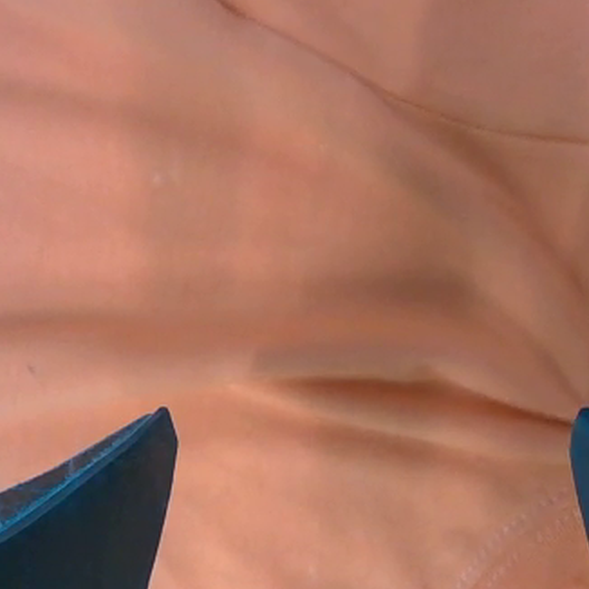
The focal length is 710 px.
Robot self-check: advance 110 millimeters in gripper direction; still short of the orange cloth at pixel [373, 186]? No
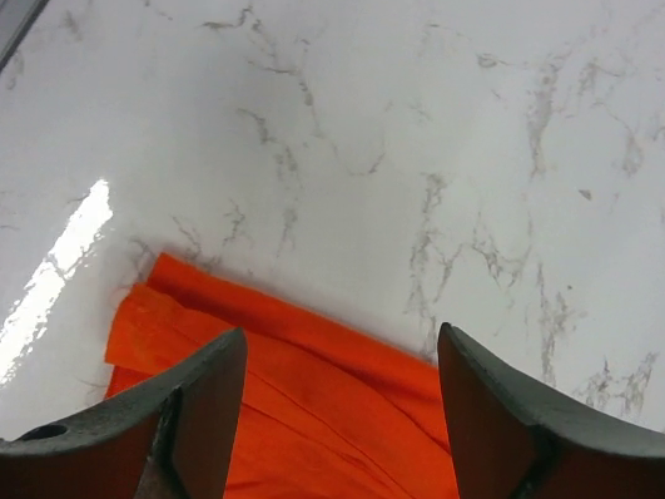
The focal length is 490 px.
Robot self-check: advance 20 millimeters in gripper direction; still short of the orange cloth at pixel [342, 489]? No
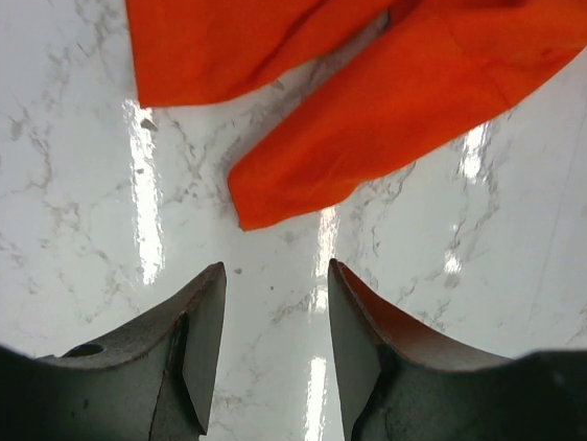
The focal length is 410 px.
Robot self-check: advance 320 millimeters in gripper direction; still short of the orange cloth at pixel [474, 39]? No
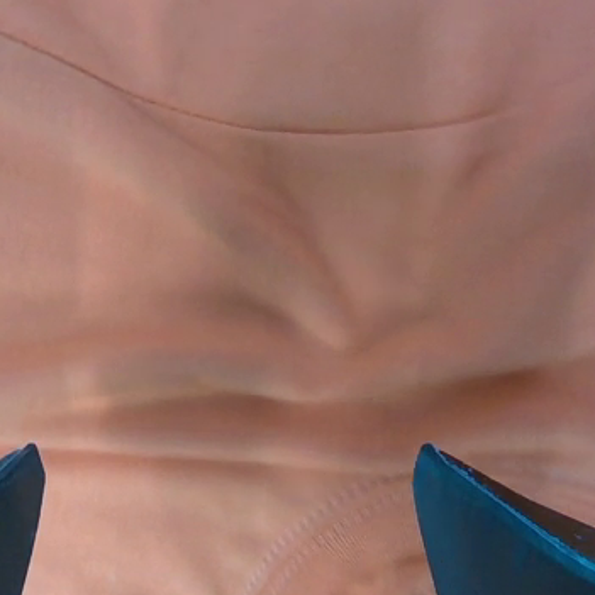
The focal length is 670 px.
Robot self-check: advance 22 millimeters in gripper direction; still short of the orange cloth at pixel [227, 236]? Yes
